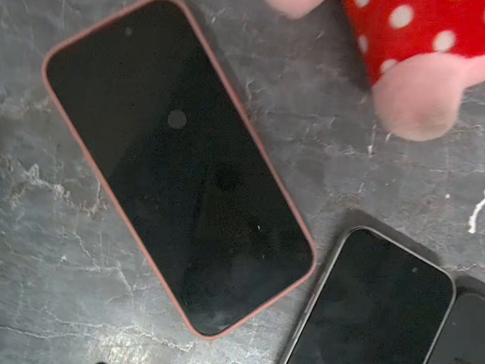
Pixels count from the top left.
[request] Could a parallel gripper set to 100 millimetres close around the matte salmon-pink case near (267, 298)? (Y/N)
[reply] Y
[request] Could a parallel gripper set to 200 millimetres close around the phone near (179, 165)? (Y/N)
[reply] Y
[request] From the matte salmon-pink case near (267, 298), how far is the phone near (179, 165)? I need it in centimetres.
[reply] 7.7
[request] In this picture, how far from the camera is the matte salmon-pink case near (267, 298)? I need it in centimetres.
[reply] 17.7
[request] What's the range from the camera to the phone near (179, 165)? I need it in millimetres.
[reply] 170
